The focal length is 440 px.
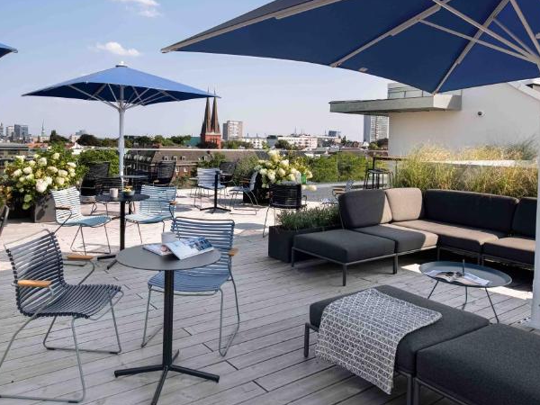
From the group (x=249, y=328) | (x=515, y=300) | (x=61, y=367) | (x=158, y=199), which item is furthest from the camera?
(x=158, y=199)

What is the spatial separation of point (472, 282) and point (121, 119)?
7684 mm

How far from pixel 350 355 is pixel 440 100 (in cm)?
1313

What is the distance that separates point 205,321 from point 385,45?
3318 mm

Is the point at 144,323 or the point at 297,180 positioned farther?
the point at 297,180

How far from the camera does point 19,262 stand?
2726 millimetres

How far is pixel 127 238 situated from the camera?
6.64 m

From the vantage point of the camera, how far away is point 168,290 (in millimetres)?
2721

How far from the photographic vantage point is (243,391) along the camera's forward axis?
9.00ft

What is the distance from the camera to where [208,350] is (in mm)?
3241

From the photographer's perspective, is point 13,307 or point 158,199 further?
point 158,199

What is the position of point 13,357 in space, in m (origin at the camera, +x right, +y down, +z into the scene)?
(-1.79, 1.07, 3.03)

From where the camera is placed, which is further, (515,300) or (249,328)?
(515,300)

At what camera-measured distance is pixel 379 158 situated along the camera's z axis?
10.1 meters

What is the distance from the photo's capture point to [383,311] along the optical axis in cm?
283

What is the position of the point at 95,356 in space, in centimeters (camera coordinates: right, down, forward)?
(-123, 108, 310)

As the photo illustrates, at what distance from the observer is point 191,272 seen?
11.8 ft

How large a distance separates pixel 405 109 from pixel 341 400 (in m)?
13.5

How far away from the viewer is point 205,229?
3915 mm

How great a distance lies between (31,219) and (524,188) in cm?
782

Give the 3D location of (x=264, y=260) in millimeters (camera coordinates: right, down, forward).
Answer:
(-89, 734, 5712)

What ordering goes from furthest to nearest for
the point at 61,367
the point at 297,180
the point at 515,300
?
1. the point at 297,180
2. the point at 515,300
3. the point at 61,367

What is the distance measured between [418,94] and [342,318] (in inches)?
527
